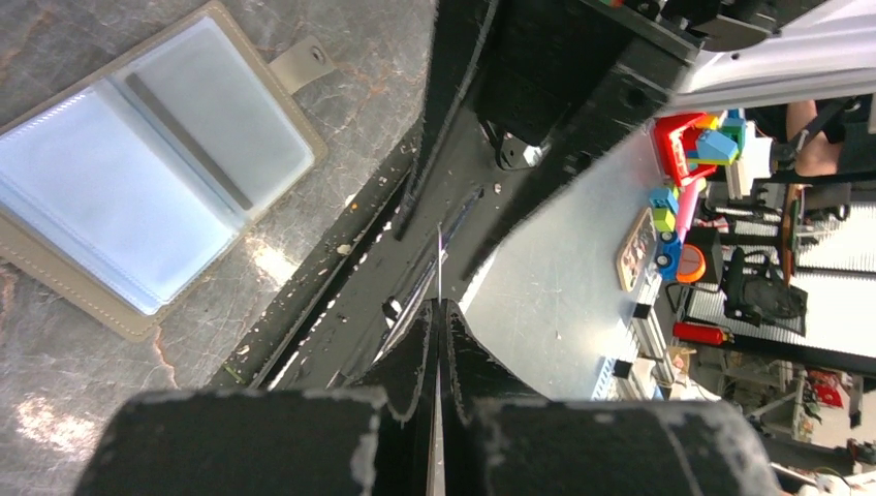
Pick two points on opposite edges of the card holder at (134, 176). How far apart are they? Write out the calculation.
Real size ≈ 15.9 cm
Opposite edges: (32, 275), (254, 50)
Size in the image = √((254 − 32)² + (275 − 50)²) = 316 px
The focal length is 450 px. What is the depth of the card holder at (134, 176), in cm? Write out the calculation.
Depth = focal length × real size ÷ size in the image = 450 × 15.9 ÷ 316 = 22.6 cm
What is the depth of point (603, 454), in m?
0.030
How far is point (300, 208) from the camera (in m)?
0.293
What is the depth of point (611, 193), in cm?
65.8
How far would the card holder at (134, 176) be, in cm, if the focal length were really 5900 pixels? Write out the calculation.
Depth = focal length × real size ÷ size in the image = 5900 × 15.9 ÷ 316 = 296.9 cm
